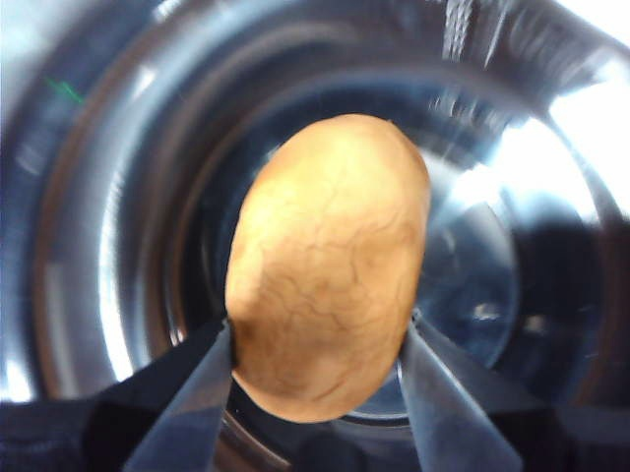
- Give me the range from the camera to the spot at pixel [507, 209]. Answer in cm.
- The depth is 19.6 centimeters.
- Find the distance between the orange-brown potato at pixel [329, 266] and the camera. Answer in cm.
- About 10.8 centimeters.
